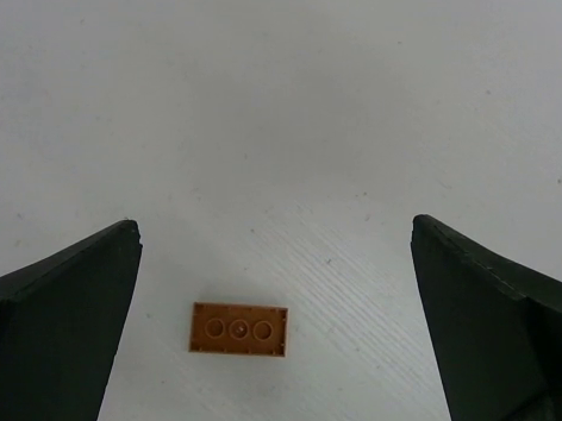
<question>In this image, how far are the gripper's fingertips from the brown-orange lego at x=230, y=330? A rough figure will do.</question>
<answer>My estimate: 7 in.</answer>
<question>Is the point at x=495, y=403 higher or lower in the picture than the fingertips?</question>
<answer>In the picture, the point at x=495, y=403 appears lower than the fingertips.</answer>
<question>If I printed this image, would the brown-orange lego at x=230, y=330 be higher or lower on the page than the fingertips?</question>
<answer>The brown-orange lego at x=230, y=330 is lower in the image.</answer>
